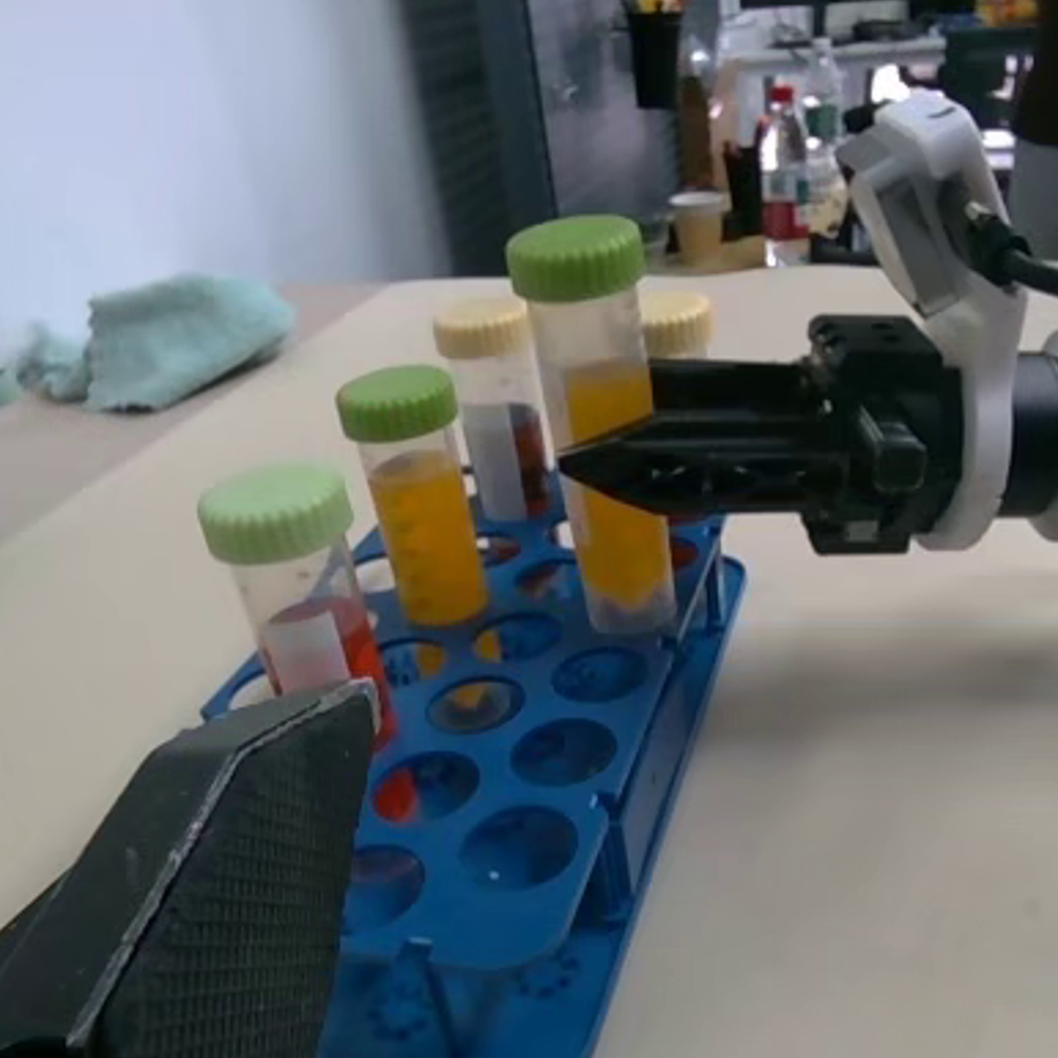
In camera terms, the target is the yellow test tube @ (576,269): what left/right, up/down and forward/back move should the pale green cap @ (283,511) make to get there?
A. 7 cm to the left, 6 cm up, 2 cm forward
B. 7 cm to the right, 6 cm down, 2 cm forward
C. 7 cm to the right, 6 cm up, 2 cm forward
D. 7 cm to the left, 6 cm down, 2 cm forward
C.
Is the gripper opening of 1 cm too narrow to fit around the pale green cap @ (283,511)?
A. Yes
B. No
A.
